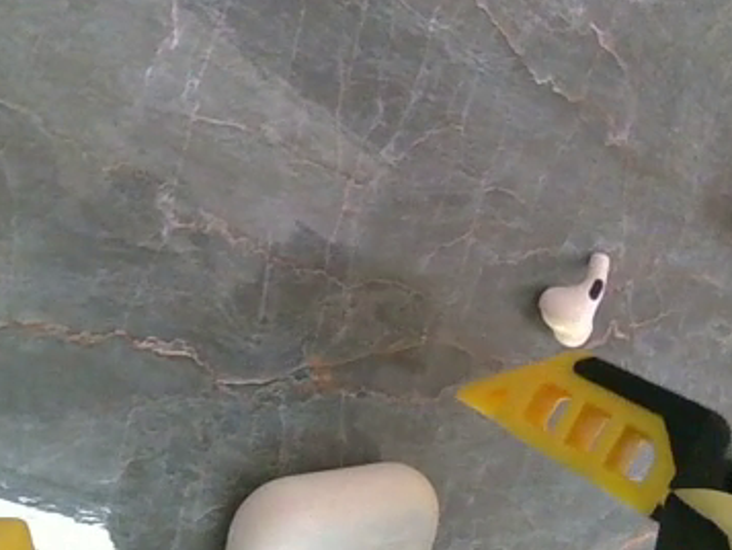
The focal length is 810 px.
- Can you measure the point at (x=302, y=479) to the point at (x=724, y=386) in centimetres? Answer in JSON.
- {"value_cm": 22.8}
- Distance of the point at (x=117, y=257) relative to the point at (x=197, y=105) in centimetres? Answer in JSON.
- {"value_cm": 3.4}
- Guess how far the point at (x=197, y=105) is from the lens. Report lengths in centimetres. Answer in JSON.
- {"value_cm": 15.8}
- Camera-to-point at (x=357, y=253) range in centimetres? Answer in JSON.
- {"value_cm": 19.6}
- Distance of the point at (x=302, y=479) from the lens in centimetres? Answer in JSON.
- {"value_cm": 19.0}
- Range to the point at (x=357, y=296) in centimetres? Answer in JSON.
- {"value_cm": 20.0}
- How far is the point at (x=724, y=386) from me, looking through this camera in centimetres? Answer in JSON.
- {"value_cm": 34.7}
